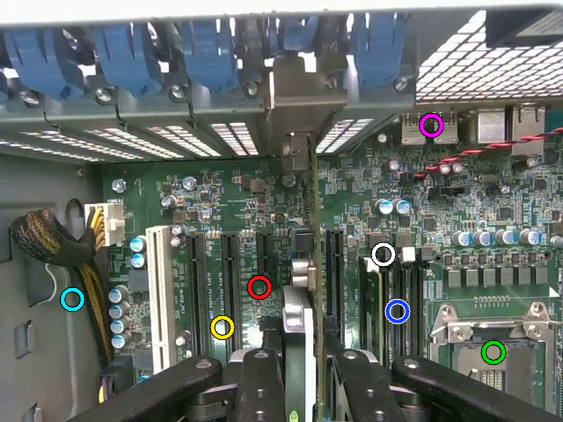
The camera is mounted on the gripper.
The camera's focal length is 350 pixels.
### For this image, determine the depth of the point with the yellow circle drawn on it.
21 cm.

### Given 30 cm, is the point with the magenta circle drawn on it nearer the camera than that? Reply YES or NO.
YES.

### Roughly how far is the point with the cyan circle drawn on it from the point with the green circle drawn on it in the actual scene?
25 cm.

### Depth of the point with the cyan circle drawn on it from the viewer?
18 cm.

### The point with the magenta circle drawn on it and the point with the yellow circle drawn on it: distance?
17 cm.

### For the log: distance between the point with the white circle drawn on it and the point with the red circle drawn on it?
7 cm.

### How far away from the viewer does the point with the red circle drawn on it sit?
21 cm.

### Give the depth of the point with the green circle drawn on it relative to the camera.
21 cm.

